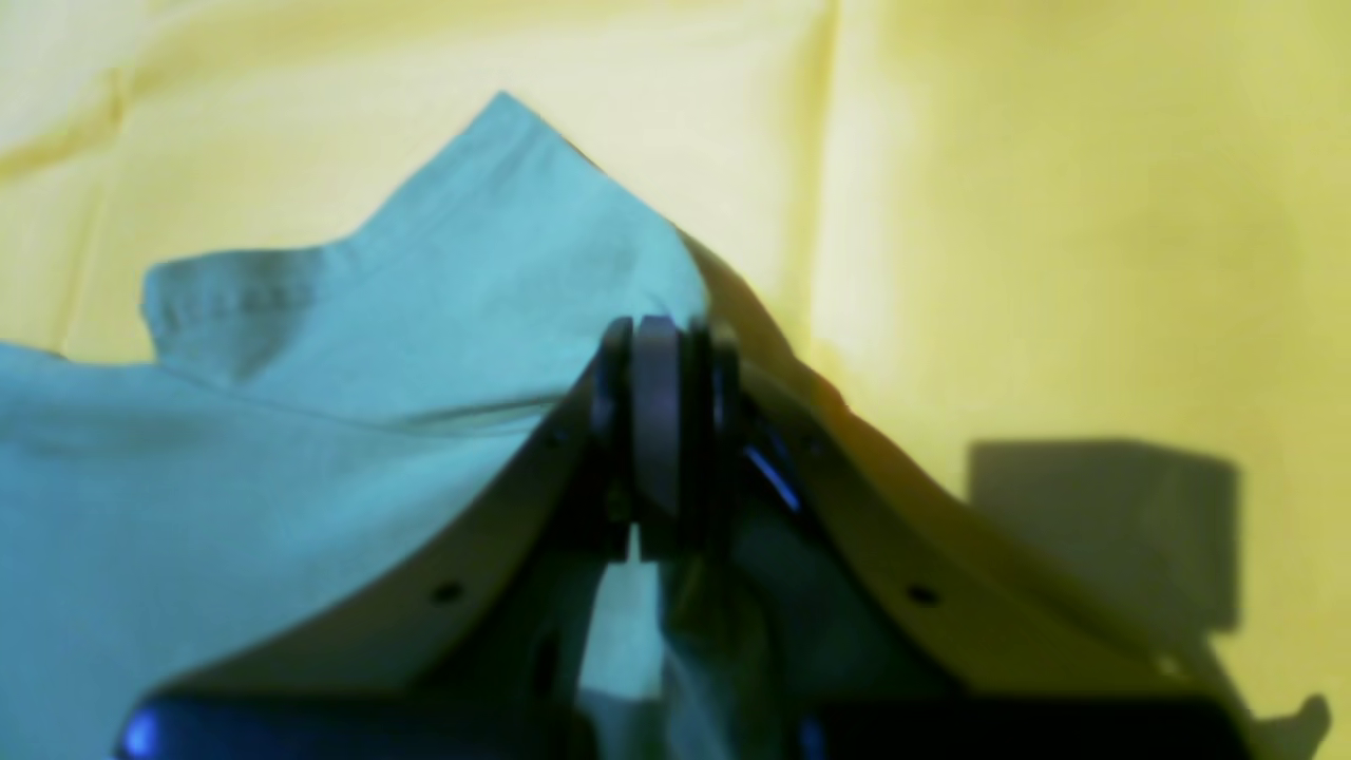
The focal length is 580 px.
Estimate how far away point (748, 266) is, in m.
0.15
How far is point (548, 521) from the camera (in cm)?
6.9
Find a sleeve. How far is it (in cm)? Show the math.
Position in the image: (231, 306)
Endpoints: (242, 394), (633, 197)
Span in the image = sqrt((633 - 242)**2 + (394 - 197)**2) = 438 px
Real span ~ 12.4 cm
Depth = focal length * real span / span in the image = 580 * 12.4 / 438 = 16.4 cm
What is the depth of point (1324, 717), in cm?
10.5
